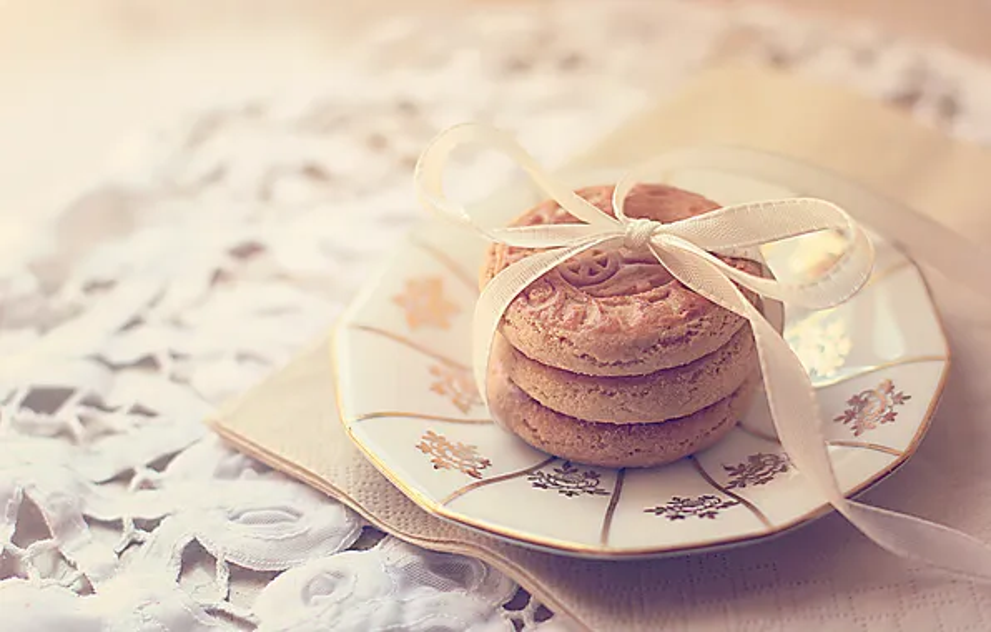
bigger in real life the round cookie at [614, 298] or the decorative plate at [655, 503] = The decorative plate.
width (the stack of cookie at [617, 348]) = 6.9cm.
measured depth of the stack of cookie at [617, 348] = 38.9cm.
